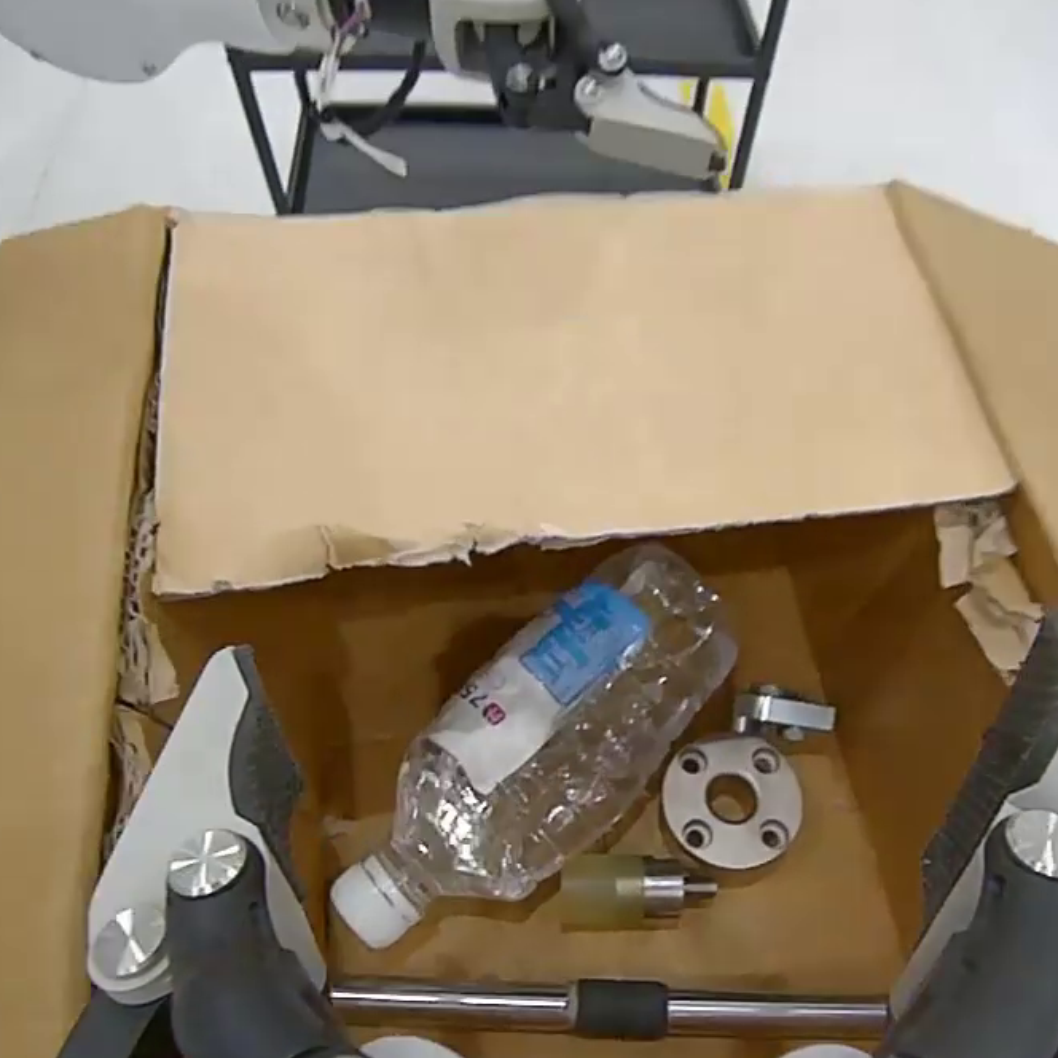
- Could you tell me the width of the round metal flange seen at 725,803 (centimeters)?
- 5.9 centimeters
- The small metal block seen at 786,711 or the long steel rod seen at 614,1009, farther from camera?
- the small metal block
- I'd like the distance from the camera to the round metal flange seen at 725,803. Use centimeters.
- 31.8 centimeters
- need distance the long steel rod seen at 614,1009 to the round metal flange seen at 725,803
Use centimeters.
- 8.8 centimeters
